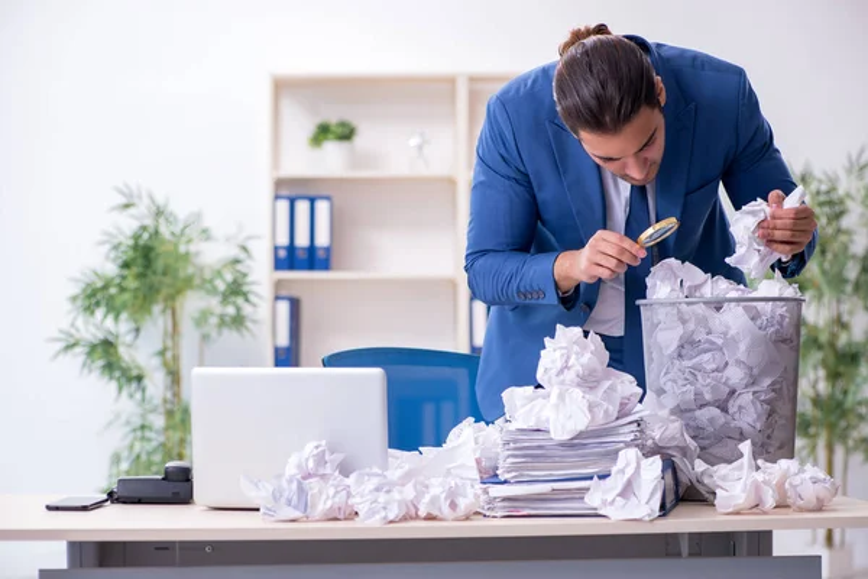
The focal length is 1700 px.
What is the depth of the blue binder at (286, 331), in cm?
626.7
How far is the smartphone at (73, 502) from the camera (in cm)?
284.5
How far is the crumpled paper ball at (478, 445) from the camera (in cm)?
284.5
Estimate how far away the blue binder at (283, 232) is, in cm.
624.4
